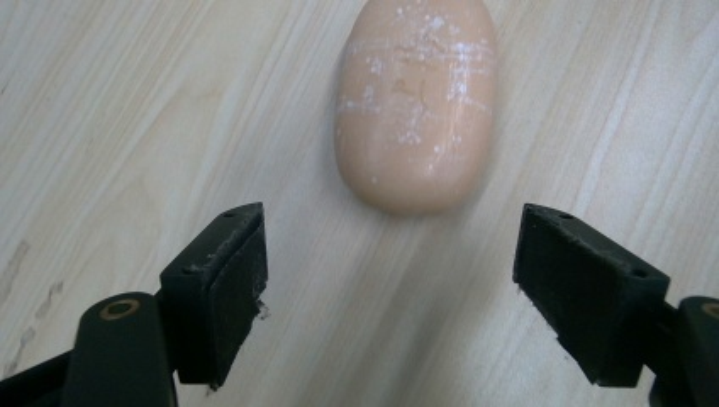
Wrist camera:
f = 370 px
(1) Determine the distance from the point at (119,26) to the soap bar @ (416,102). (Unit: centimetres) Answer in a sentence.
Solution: distance from the point at (119,26) to the soap bar @ (416,102) is roughly 15.5 cm
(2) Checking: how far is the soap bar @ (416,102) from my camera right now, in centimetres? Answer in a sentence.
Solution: The z-distance from the camera to the soap bar @ (416,102) is 12.6 cm.
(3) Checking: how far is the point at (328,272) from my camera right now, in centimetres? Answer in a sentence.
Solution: Along the camera's viewing axis, the point at (328,272) is 15.0 cm out.
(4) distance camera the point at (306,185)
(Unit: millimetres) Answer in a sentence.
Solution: From the lens, the point at (306,185) is about 156 mm away.
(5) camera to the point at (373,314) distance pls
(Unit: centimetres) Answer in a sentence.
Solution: The depth of the point at (373,314) is 14.5 cm.
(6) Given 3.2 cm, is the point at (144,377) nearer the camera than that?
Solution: nope
